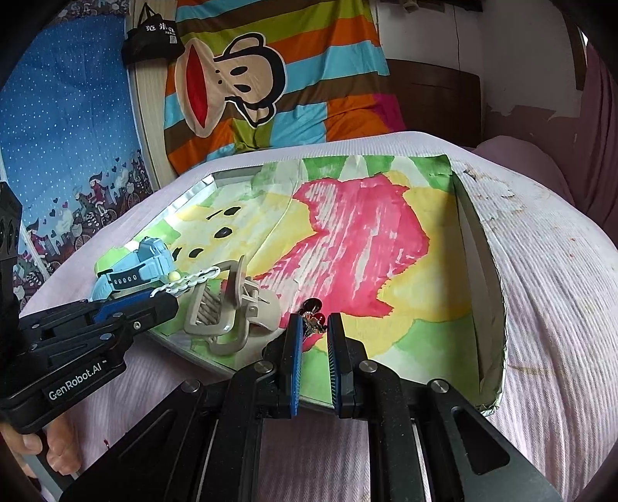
the spot at pixel (322, 97) depth from viewpoint:
102.3 centimetres
the spot at pixel (282, 214) depth from viewpoint:
26.1 centimetres
the spot at pixel (338, 200) depth from viewpoint:
25.0 centimetres
the spot at pixel (203, 181) depth from viewpoint:
32.9 centimetres
the spot at pixel (239, 212) depth from viewpoint:
28.2 centimetres
the spot at pixel (379, 161) depth from viewpoint:
24.9 centimetres
